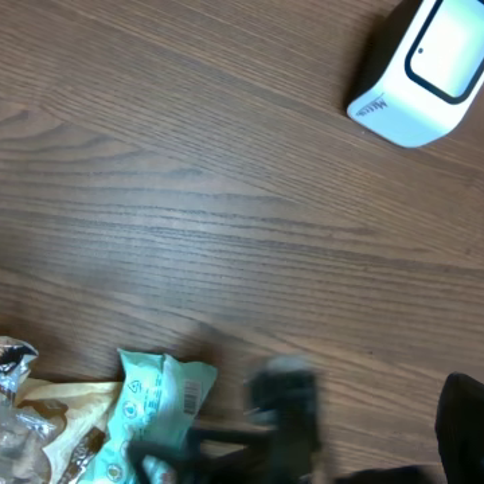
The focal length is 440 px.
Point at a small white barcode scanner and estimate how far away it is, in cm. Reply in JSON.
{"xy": [440, 39], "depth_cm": 36.3}
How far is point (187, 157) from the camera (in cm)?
37.7
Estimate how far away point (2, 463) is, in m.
0.281
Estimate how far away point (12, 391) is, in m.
0.279
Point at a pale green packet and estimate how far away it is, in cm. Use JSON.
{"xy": [166, 387], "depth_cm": 33.7}
